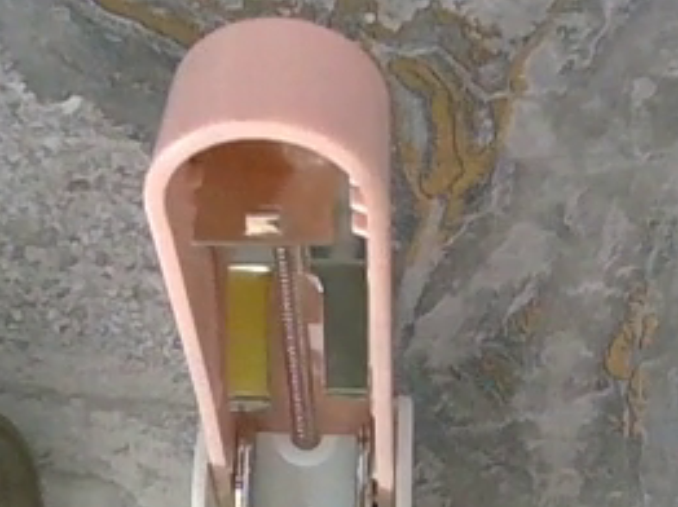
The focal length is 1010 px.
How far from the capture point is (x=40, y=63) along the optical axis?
0.158 metres

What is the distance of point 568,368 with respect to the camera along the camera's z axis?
147 millimetres

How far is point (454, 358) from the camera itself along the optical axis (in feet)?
0.487

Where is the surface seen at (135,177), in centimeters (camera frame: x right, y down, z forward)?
(-3.2, -1.2, 15.5)

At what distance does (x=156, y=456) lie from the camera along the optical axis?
14.9 centimetres

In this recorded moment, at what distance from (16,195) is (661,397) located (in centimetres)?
10.1

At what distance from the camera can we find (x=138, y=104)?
156 millimetres

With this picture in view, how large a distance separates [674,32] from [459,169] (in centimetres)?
3.8

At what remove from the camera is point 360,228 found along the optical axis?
0.092 m

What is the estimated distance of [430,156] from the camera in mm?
152

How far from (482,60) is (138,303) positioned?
0.064m

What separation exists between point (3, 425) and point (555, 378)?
0.079m

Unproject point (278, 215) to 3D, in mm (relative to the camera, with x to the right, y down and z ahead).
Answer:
(-6, -3, 93)

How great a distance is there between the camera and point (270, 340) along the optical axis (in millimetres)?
115

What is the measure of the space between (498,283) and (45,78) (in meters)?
0.077

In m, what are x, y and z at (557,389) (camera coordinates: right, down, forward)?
(0.031, 0.019, 0.147)

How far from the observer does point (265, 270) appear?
0.109m
